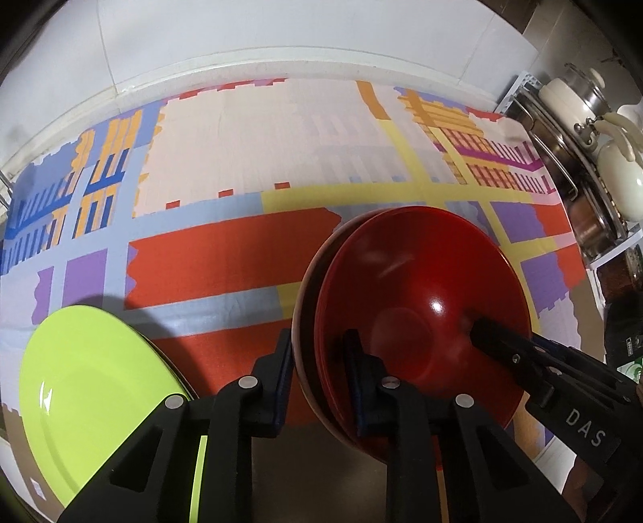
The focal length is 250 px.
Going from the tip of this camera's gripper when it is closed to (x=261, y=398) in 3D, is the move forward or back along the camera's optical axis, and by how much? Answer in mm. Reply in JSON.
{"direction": "back", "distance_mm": 58}

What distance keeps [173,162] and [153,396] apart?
207 millimetres

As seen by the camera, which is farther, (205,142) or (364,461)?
(205,142)

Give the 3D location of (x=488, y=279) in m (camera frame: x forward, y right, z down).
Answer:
(0.117, 0.097, 0.003)

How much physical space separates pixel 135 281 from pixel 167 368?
0.081 metres

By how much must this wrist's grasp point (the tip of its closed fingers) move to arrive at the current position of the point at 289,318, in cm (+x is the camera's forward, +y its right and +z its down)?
(2.9, -1.9, -0.5)

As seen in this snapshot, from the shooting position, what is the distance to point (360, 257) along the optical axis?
4.59 inches

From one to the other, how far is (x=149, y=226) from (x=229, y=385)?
0.543 ft

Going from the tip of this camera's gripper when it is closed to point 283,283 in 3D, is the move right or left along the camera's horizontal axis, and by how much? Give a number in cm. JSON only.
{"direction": "left", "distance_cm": 2.4}

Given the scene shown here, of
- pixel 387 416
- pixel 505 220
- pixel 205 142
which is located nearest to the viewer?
pixel 387 416

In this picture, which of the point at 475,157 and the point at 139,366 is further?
the point at 475,157

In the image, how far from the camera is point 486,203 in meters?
0.239

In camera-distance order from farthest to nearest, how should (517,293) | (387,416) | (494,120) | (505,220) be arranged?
(494,120), (505,220), (517,293), (387,416)

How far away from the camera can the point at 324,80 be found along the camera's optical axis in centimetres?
27.0

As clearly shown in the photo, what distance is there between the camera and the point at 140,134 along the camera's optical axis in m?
0.204

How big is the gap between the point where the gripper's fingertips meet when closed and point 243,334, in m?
0.053

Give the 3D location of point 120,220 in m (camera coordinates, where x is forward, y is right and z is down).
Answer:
(0.166, -0.178, -0.048)

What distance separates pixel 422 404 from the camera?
2.49 inches

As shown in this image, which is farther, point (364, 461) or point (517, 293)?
point (364, 461)

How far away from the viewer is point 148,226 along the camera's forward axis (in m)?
0.168

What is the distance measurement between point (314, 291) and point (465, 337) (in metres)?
0.103

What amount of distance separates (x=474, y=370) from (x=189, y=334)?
0.592 ft

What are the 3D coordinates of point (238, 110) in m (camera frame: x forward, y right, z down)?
(0.229, -0.092, -0.187)

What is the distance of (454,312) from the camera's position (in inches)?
5.31

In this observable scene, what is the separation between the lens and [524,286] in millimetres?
204

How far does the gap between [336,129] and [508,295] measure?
9.13 inches

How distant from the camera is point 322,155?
0.220m
